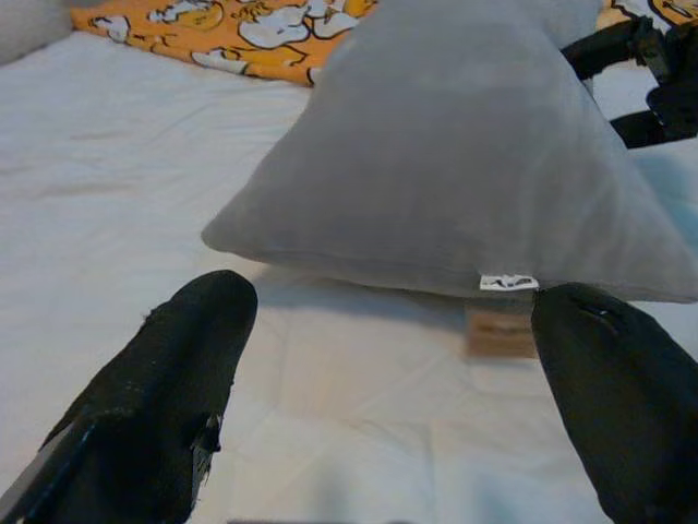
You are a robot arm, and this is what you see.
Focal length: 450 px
- the surface at (183, 368) range from camera: 68mm
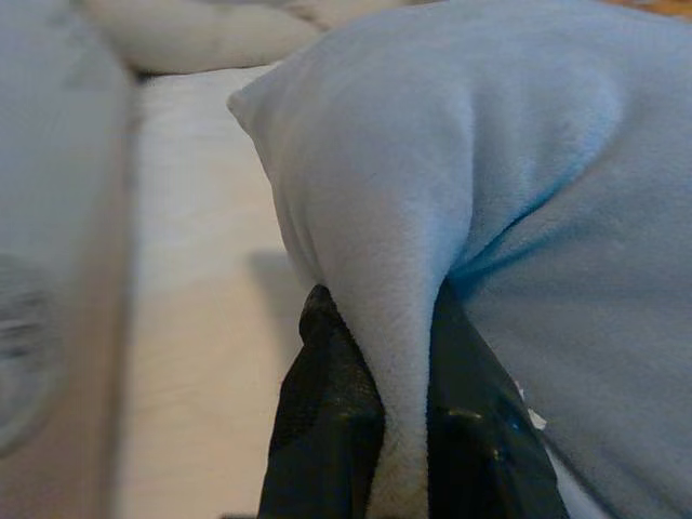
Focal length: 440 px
- the surface at (403, 68) range from camera: 106mm
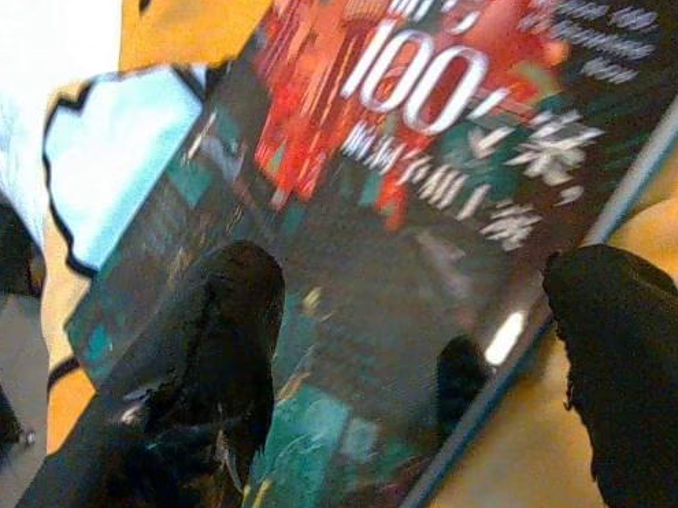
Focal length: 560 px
- the surface at (336, 201) range from camera: 151mm
